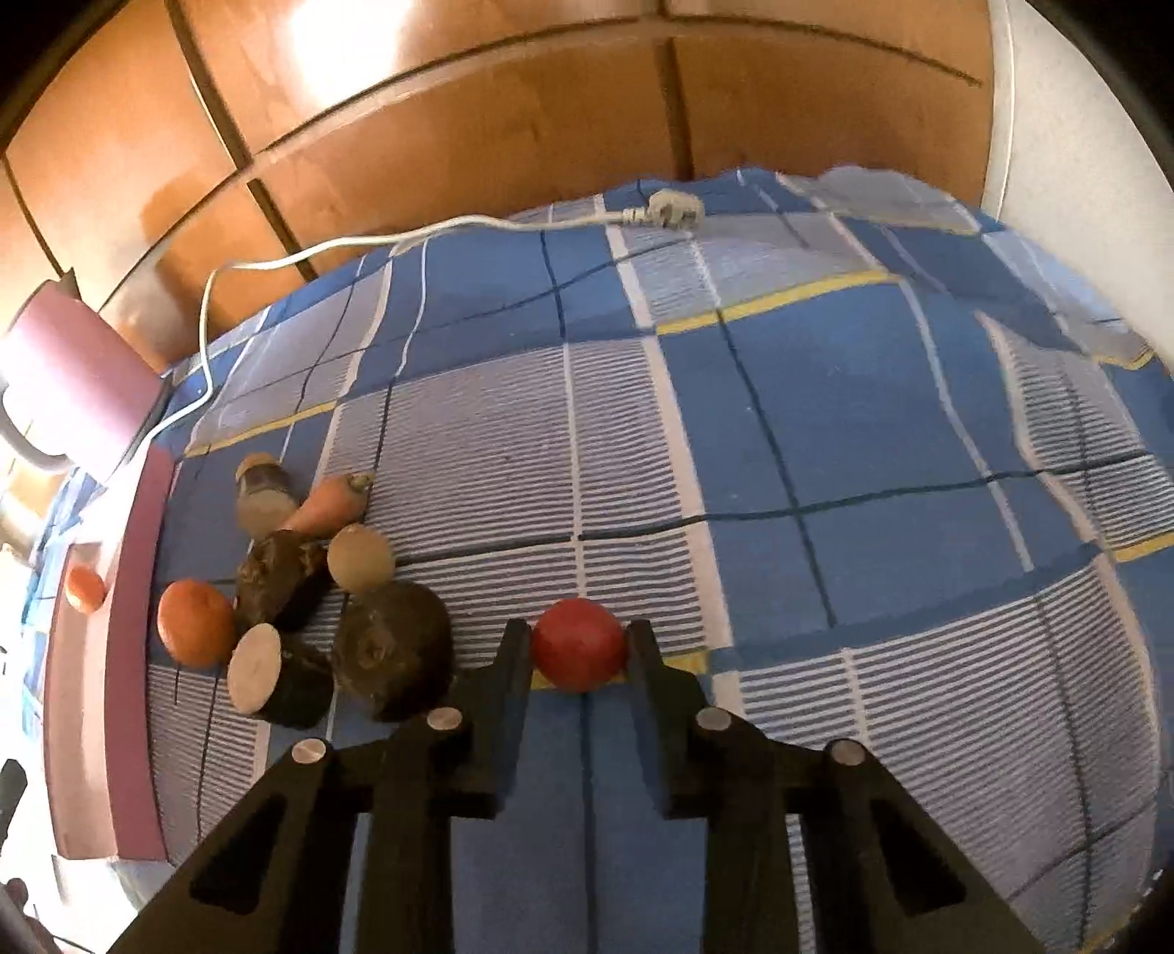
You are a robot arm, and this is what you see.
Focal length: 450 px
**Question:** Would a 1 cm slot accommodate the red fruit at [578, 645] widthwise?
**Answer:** No

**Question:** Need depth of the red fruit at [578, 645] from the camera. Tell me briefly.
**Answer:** The distance between the lens and the red fruit at [578, 645] is 11 cm.

